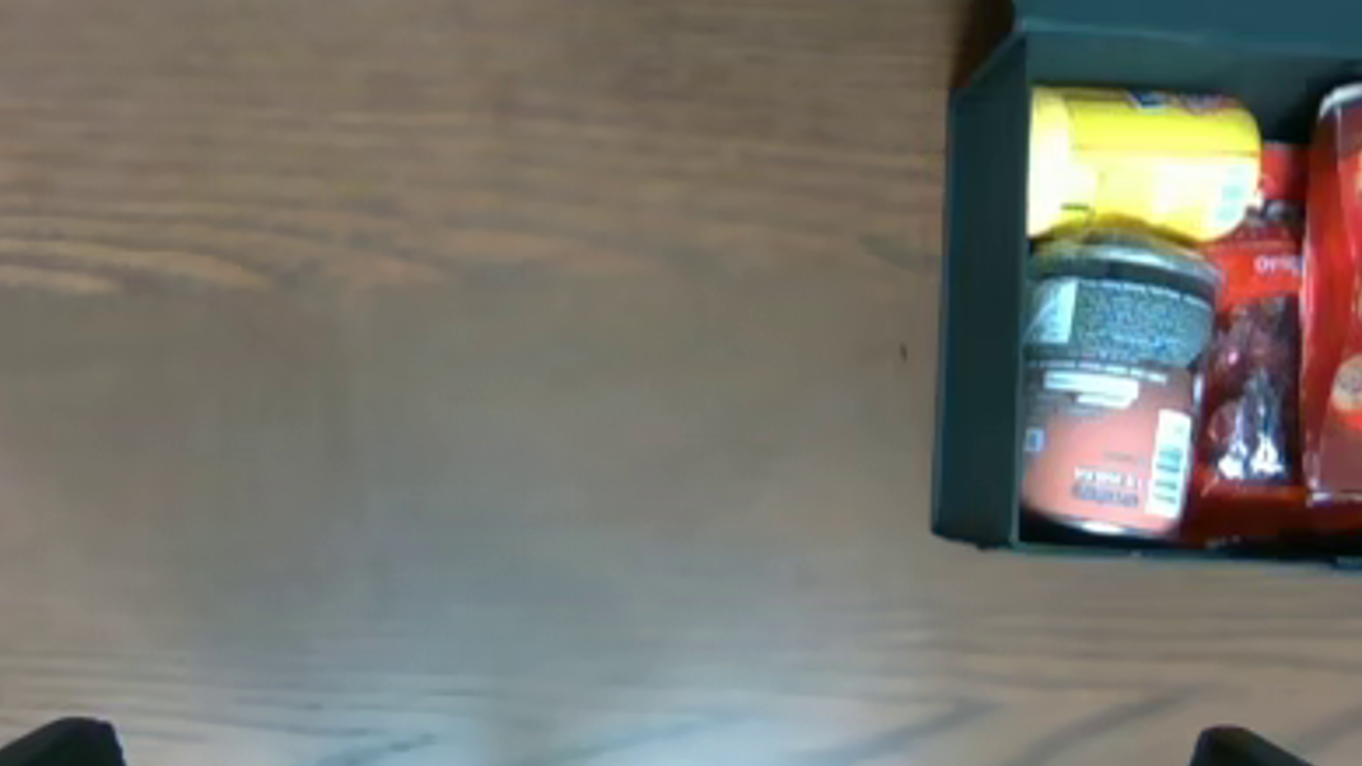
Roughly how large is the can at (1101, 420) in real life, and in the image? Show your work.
True size ≈ 11.1 cm
Opposite edges: (1083, 531), (1133, 227)
Size in the image = √((1133 − 1083)² + (531 − 227)²) = 308 px
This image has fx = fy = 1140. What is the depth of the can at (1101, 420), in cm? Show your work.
Distance from the camera = focal length × true size ÷ size in the image = 1140 × 11.1 ÷ 308 = 41.1 cm
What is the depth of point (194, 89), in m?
0.463
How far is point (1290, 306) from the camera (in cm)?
43.3
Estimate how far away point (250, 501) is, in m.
0.454
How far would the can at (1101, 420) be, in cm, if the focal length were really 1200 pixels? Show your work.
Distance from the camera = focal length × true size ÷ size in the image = 1200 × 11.1 ÷ 308 = 43.2 cm
